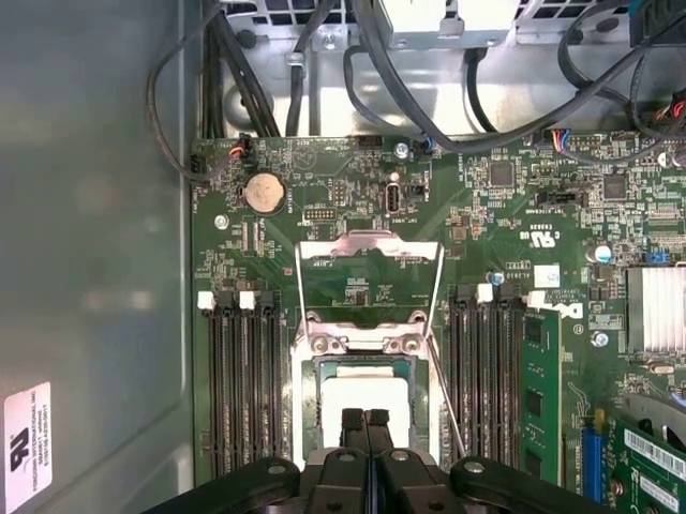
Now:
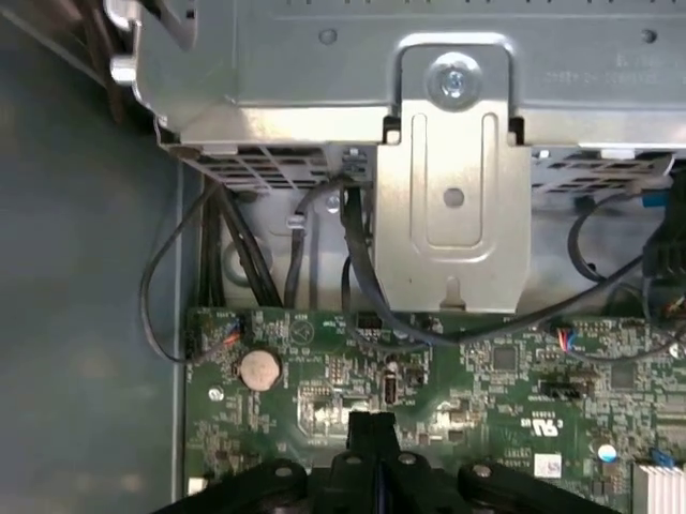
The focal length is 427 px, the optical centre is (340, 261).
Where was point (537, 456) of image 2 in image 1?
[536, 268]
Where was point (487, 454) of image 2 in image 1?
[488, 268]
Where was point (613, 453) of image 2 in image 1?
[609, 254]
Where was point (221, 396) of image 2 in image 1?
[226, 224]
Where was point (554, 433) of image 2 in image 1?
[552, 244]
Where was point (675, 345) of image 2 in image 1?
[663, 154]
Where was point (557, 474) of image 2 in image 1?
[556, 284]
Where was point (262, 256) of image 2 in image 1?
[262, 93]
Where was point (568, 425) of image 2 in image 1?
[565, 236]
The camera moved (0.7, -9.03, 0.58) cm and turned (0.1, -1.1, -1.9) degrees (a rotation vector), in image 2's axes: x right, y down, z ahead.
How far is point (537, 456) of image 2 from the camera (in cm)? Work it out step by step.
Same point in image 1: (536, 268)
Lens distortion: small
Without the rotation = (536, 268) rotated by (-0.1, 1.1, 1.9) degrees = (546, 276)
Disparity in y = 276 − 456 = -180 px
Pixels from centre = 276 − 261 = 15 px
Depth = (focal length × move down − pixels from centre × move ahead) / disparity = (427 × (-9.03) − 15 × 0.58) / (-180) = (-3855.81 − 8.7) / (-180) = -3864.51 / (-180) = 21.5 cm
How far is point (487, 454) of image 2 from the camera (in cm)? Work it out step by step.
Same point in image 1: (488, 268)
Lens distortion: small
Without the rotation = (488, 268) rotated by (-0.1, 1.1, 1.9) degrees = (497, 274)
Disparity in y = 274 − 454 = -180 px
Pixels from centre = 274 − 261 = 13 px
Depth = (focal length × move down − pixels from centre × move ahead) / disparity = (427 × (-9.03) − 13 × 0.58) / (-180) = (-3855.81 − 7.54) / (-180) = -3863.35 / (-180) = 21.5 cm
